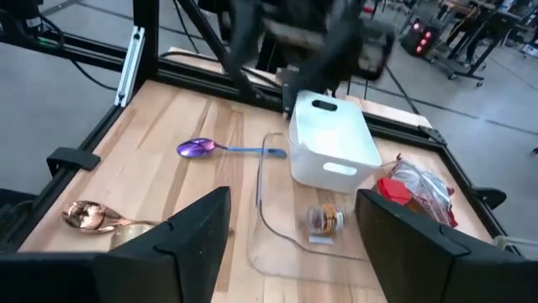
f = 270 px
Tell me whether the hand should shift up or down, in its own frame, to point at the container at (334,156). down
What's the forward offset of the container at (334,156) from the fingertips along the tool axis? 0.305 m
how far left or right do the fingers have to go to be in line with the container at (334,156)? 0.091 m right
